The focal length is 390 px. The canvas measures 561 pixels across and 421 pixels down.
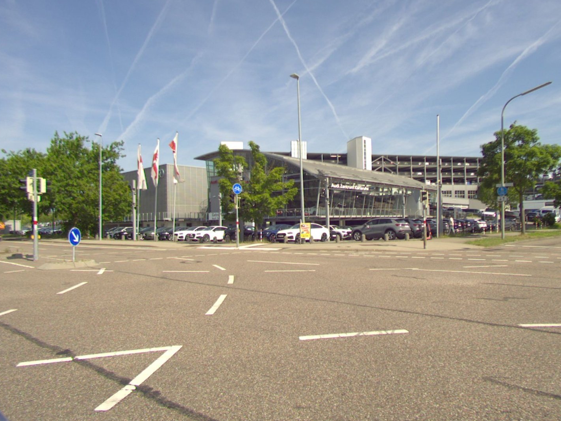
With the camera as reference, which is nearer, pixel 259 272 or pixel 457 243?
pixel 259 272

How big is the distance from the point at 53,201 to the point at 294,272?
44360mm

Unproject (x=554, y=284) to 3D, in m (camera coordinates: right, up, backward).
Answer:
(5.81, -1.52, -8.05)

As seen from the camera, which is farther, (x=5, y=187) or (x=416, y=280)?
(x=5, y=187)

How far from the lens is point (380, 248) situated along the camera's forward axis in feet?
67.6

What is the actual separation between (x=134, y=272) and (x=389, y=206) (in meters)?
51.4

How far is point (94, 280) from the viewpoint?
10.2 metres

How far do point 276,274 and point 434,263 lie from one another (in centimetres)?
573

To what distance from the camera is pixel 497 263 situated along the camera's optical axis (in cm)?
1261

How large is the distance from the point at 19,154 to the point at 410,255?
46083 mm

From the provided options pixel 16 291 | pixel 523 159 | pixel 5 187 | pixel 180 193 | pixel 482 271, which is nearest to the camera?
pixel 16 291

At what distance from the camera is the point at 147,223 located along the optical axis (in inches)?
2847

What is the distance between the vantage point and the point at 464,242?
24.5m

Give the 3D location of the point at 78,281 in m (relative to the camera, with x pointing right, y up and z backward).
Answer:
(-5.12, -1.75, -10.21)

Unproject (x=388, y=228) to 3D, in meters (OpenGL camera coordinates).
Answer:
(7.68, -1.23, -27.54)

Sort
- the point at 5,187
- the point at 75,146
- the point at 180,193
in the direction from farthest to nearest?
the point at 180,193 → the point at 5,187 → the point at 75,146

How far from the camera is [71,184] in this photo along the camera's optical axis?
44.3m

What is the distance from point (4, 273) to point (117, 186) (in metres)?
31.6

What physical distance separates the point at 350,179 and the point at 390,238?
22.2 meters

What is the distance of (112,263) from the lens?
15.1 metres

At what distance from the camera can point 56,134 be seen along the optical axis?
47.2 metres

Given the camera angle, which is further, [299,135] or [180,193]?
[180,193]

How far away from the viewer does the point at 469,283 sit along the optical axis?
829 cm
